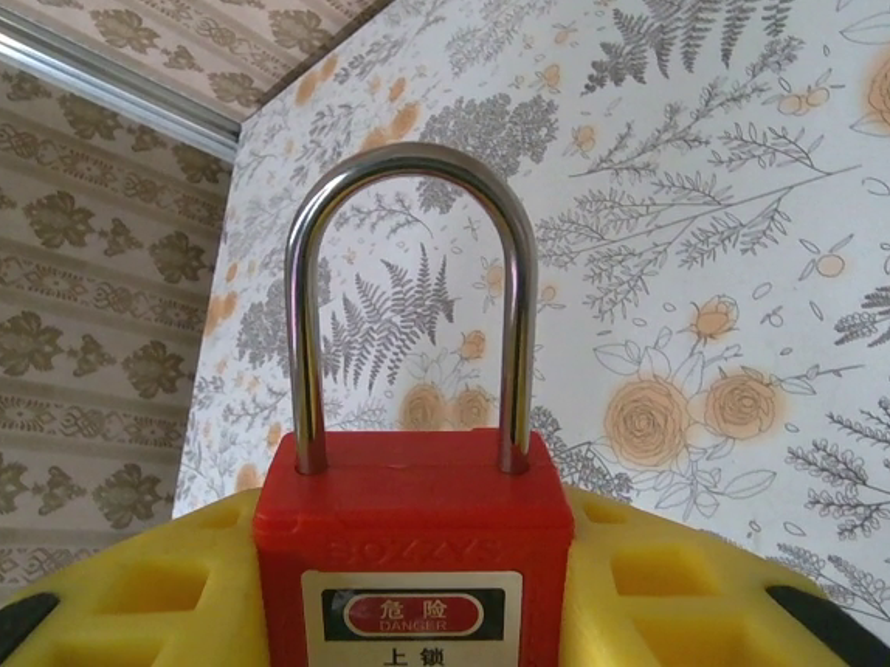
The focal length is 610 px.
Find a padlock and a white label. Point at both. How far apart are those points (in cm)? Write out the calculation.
Padlock: pixel (414, 546), depth ≈ 7.2 cm
White label: pixel (438, 619), depth ≈ 7.6 cm
Difference in the image plane ≈ 1.1 cm
Depth difference = 7.6 - 7.2 = 0.4 cm
Distance = √(difference in the image plane² + depth difference²) = √(1.1² + 0.4²) = 1.2 cm
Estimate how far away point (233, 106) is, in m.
0.78
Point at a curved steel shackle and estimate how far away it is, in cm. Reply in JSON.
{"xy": [407, 158], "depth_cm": 7.0}
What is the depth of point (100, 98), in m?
0.71
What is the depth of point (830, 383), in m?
0.23
